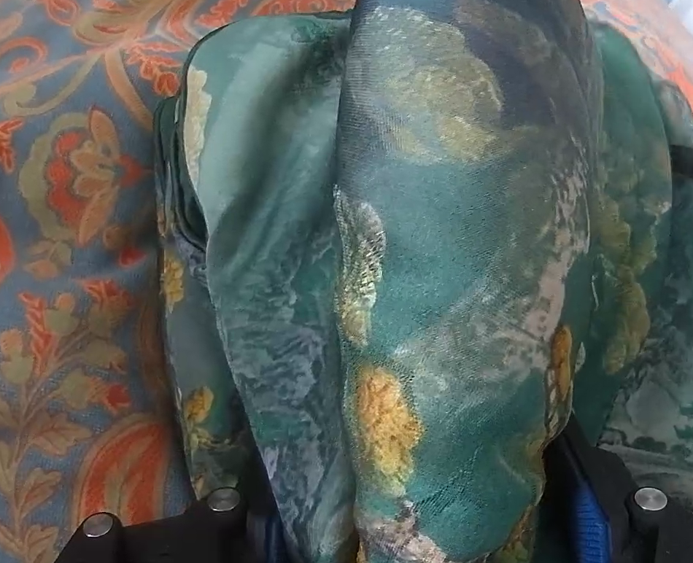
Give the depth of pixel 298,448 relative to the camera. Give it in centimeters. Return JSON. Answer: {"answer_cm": 8.1}
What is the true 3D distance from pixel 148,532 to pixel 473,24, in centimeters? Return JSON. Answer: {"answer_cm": 11.2}
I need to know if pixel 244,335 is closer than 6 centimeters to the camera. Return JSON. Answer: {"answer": false}
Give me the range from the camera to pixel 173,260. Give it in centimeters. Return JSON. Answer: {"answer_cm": 11.3}
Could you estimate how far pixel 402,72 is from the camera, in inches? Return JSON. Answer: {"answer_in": 2.7}
